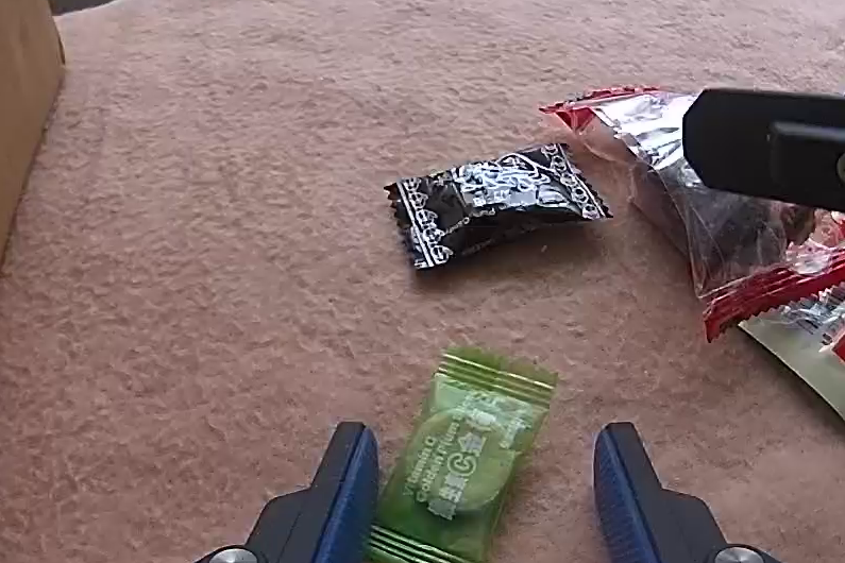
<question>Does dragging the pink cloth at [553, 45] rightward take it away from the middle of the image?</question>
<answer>yes</answer>
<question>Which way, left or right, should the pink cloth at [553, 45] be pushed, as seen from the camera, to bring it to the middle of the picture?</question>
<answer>left</answer>
